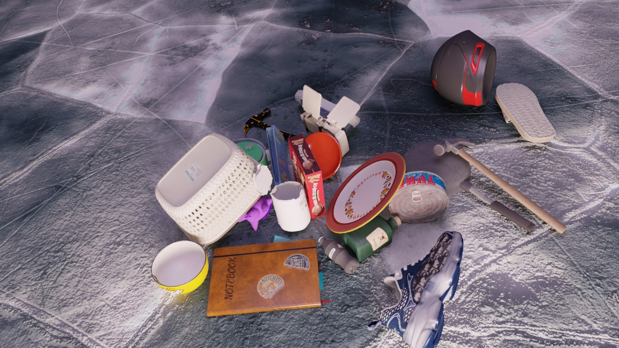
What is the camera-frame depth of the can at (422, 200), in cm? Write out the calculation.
Opposite edges: (388, 204), (448, 204)
Physical size across the view ≈ 13.3 cm
Size in the image = 448 - 388 = 60 px
Focal length ≈ 440 px
Distance from the camera = focal length × physical size / size in the image = 440 × 13.3 / 60 = 97.5 cm
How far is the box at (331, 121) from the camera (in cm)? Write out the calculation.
Opposite edges: (301, 99), (359, 121)
Physical size across the view ≈ 16.6 cm
Size in the image = √((359 - 301)² + (121 - 99)²) = 62 px
Distance from the camera = focal length × physical size / size in the image = 440 × 16.6 / 62 = 117.8 cm
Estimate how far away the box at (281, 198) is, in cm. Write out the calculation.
Opposite edges: (260, 164), (301, 230)
Physical size across the view ≈ 17.9 cm
Size in the image = √((301 - 260)² + (230 - 164)²) = 78 px
Distance from the camera = focal length × physical size / size in the image = 440 × 17.9 / 78 = 101.0 cm
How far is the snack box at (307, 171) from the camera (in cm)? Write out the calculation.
Opposite edges: (299, 134), (317, 217)
Physical size across the view ≈ 20.2 cm
Size in the image = √((317 - 299)² + (217 - 134)²) = 85 px
Distance from the camera = focal length × physical size / size in the image = 440 × 20.2 / 85 = 104.6 cm
